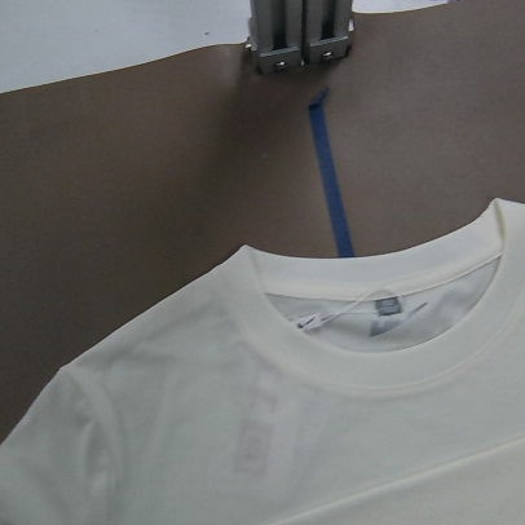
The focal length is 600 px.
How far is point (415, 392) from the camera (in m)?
0.357
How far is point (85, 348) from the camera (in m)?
0.375
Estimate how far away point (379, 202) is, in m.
0.392
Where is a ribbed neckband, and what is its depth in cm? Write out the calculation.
Location: (503, 233)
Edges: (379, 255), (404, 390)
Size in pixels = sqrt((404 - 379)**2 + (390 - 255)**2) = 137 px
Physical size ~ 8.5 cm
Distance = focal length * physical size / size in pixels = 600 * 8.5 / 137 = 37.2 cm
